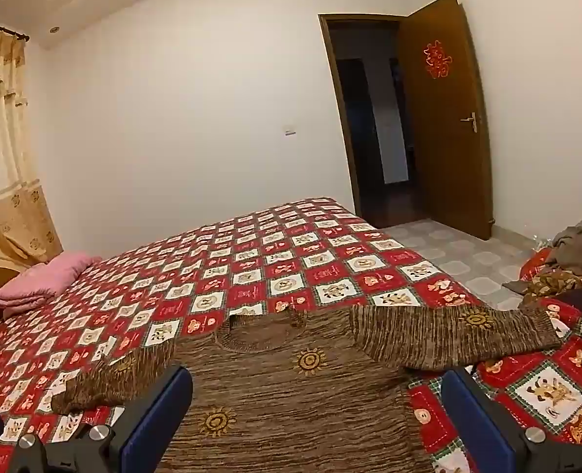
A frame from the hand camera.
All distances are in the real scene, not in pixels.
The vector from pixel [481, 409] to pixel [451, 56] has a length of two hundred fifty-seven centimetres.
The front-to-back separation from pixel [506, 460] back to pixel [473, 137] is one hundred eighty-seven centimetres.
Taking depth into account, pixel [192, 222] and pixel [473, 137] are two hundred thirty centimetres apart.
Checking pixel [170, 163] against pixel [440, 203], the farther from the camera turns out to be pixel [440, 203].
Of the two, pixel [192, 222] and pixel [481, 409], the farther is pixel [192, 222].
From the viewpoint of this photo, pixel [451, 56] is one hundred eighty-one centimetres away.
